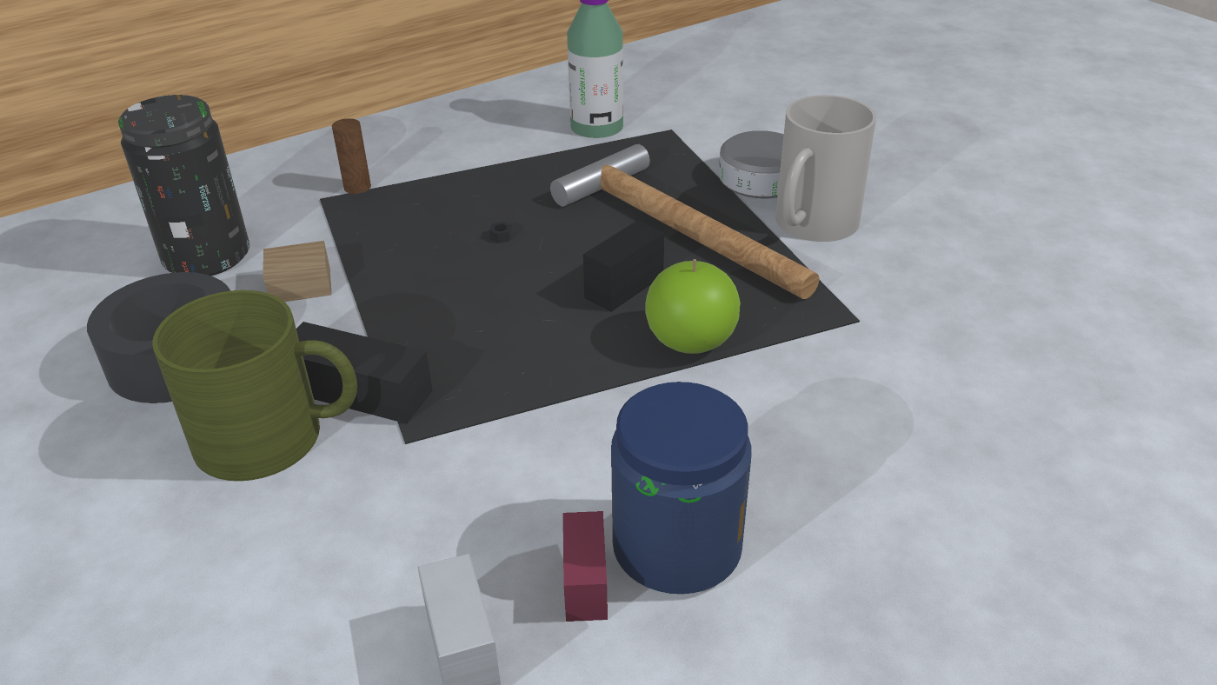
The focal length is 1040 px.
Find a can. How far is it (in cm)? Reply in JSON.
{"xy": [752, 163], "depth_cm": 100.8}
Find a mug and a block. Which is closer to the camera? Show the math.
Mug: pixel (250, 396), depth ≈ 69.0 cm
Block: pixel (297, 271), depth ≈ 88.5 cm
Depths: 69.0 < 88.5
Closer to the camera: mug
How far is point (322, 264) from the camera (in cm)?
89.2
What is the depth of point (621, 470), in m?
0.605
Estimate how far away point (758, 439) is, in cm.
75.7
